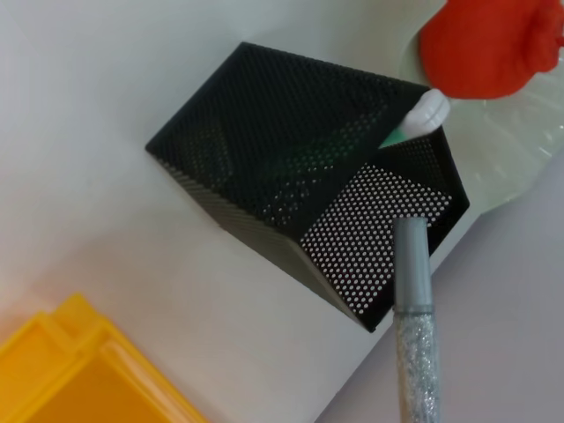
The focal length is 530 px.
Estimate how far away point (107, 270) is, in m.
0.254
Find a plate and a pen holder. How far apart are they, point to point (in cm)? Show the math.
Plate: at (493, 150), depth ≈ 37.9 cm
Pen holder: at (308, 167), depth ≈ 18.5 cm
Offset across the image ≈ 14.0 cm
Depth offset = 37.9 - 18.5 = 19.4 cm
Distance = sqrt(offset across the image^2 + depth offset^2) = sqrt(14.0^2 + 19.4^2) = 23.9 cm
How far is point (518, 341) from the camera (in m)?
0.413
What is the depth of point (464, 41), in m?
0.306
